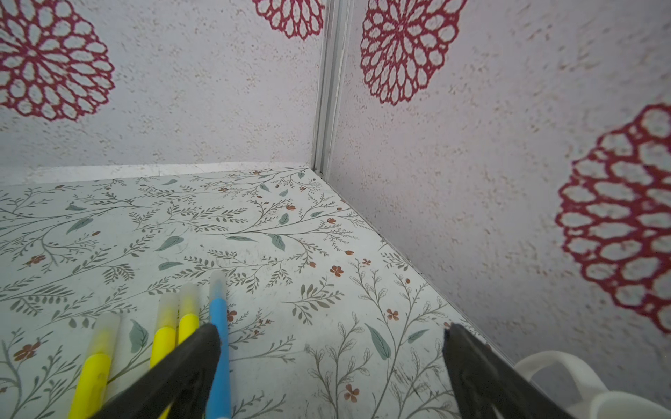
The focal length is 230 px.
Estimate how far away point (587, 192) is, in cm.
21.3
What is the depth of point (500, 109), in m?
0.264
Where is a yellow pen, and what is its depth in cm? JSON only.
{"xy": [89, 393], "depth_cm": 15.3}
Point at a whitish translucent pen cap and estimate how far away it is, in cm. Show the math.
Position in the image: (103, 339)
Edges: (99, 353), (110, 312)
Size in pixels = sqrt((110 - 99)^2 + (353 - 312)^2) = 42 px
Actual size ≈ 3.4 cm
Distance = focal length * actual size / size in pixels = 230 * 3.4 / 42 = 18.6 cm
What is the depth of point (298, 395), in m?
0.180
